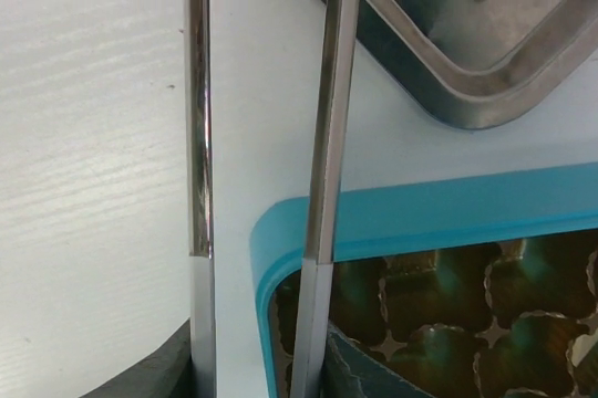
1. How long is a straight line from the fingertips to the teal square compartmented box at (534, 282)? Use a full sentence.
Right now, the teal square compartmented box is 12.8 centimetres from the gripper tips.
